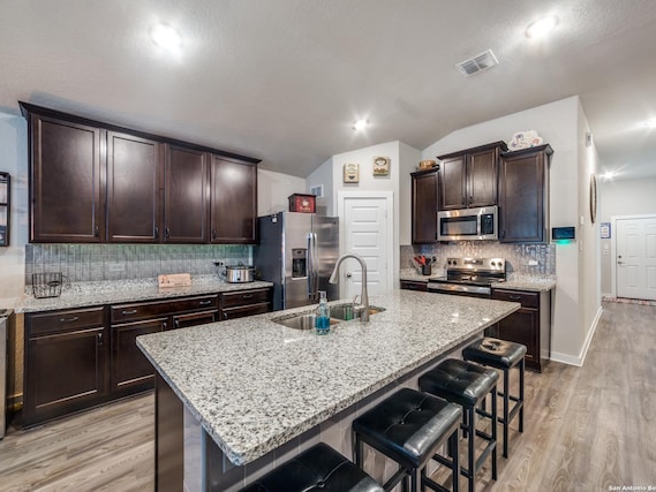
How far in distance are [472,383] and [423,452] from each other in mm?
632

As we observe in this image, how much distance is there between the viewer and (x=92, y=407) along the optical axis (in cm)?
261

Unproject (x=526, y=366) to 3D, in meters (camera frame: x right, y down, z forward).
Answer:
(2.13, 1.29, 3.14)

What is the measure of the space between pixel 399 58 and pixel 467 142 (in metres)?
2.01

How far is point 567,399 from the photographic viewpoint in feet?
8.27

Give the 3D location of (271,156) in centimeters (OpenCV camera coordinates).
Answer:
(-75, -121, 406)

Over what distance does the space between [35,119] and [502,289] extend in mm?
4674

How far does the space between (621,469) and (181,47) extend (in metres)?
3.98

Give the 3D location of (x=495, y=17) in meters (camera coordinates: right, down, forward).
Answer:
(1.21, -1.65, 2.13)

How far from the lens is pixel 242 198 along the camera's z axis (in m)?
3.86

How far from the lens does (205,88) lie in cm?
269

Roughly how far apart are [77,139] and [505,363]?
12.7ft

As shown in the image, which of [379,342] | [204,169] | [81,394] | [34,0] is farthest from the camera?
[204,169]

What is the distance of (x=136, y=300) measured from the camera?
9.03ft

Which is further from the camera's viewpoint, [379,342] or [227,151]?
[227,151]

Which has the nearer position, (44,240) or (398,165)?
(44,240)

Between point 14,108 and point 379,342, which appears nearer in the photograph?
point 379,342

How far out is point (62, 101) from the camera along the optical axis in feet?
8.58

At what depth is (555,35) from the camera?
228cm

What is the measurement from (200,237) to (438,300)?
267 cm

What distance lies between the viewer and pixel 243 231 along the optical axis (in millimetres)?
3874

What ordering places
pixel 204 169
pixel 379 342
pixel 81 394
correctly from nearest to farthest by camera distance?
pixel 379 342, pixel 81 394, pixel 204 169

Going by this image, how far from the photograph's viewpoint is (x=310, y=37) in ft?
7.39
